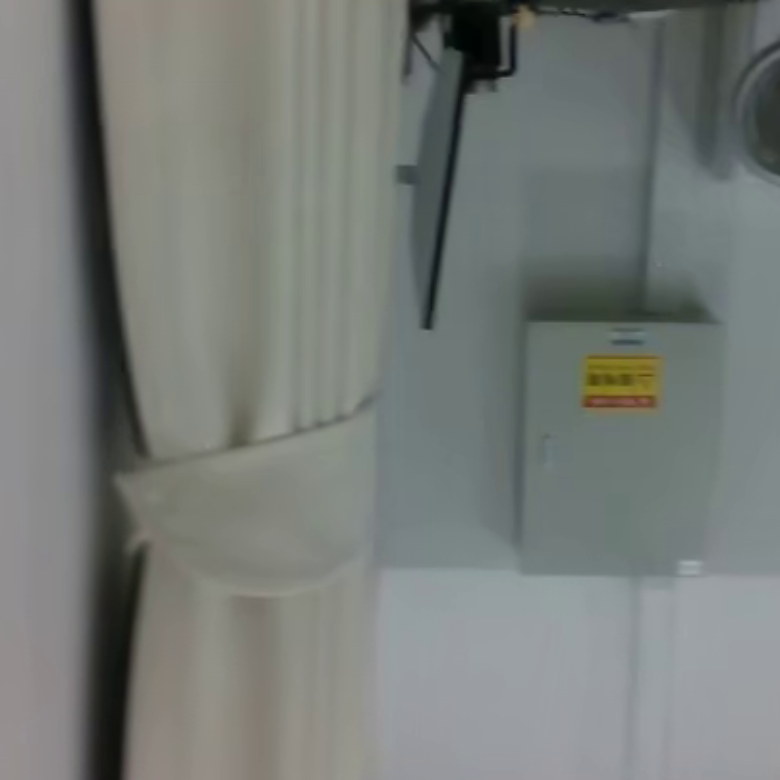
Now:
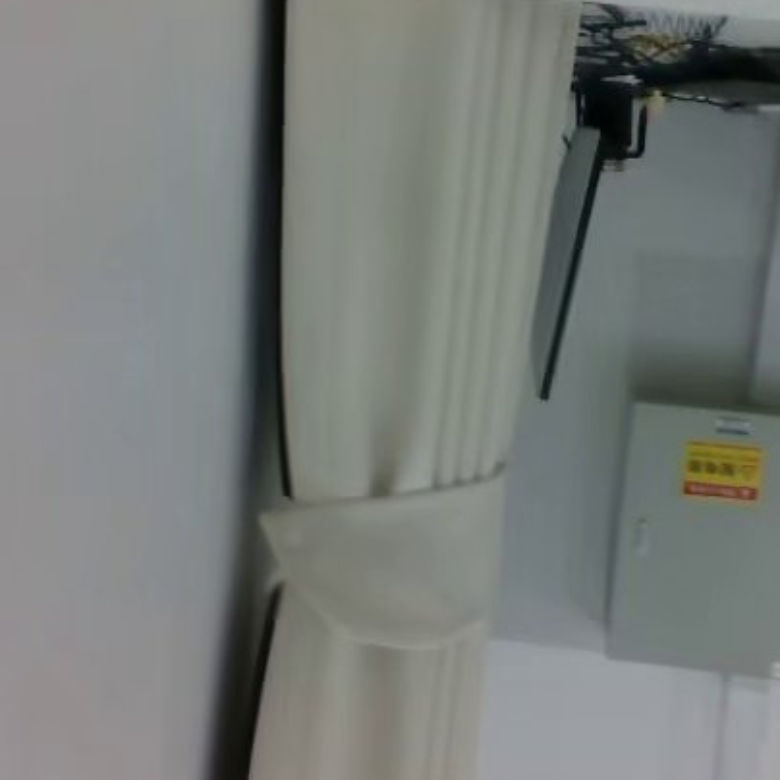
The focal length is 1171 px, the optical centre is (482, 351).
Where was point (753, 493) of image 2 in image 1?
[652, 400]
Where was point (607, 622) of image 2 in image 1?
[518, 539]
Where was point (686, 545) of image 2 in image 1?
[590, 456]
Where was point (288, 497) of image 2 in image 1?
[144, 456]
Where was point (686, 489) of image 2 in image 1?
[586, 403]
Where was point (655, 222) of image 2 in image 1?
[538, 139]
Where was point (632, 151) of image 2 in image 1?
[503, 70]
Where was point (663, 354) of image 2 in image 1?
[555, 270]
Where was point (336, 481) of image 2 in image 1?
[192, 436]
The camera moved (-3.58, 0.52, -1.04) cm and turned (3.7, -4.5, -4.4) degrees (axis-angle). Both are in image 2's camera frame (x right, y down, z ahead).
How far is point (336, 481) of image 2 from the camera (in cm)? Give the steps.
Match in image 1: (192, 436)
Lens distortion: small
Without the rotation = (192, 436) rotated by (-3.7, 4.5, 4.4) degrees = (278, 492)
Shift in x = 278 - 336 = -58 px
Pixels from centre = 278 - 482 = -204 px
Depth = (focal length · move right - pixels from centre · move ahead) / shift = (1171 · (-3.58) - (-204) · (-1.04)) / (-58) = (-4192.18 - 212.16) / (-58) = -4404.34 / (-58) = 75.9 cm
